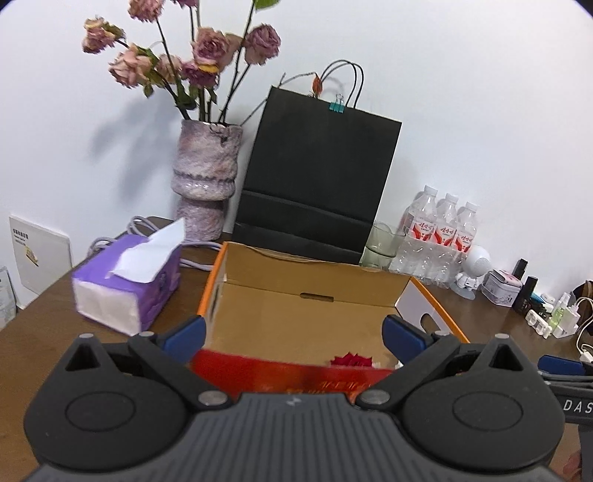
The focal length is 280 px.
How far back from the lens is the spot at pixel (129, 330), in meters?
0.267 m
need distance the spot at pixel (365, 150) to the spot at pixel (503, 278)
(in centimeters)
53.4 cm
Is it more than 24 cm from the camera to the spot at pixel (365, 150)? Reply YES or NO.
YES
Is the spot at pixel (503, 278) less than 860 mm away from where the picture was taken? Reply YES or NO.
YES
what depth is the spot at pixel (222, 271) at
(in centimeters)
39.0 cm
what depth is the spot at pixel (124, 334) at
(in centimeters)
27.2 cm
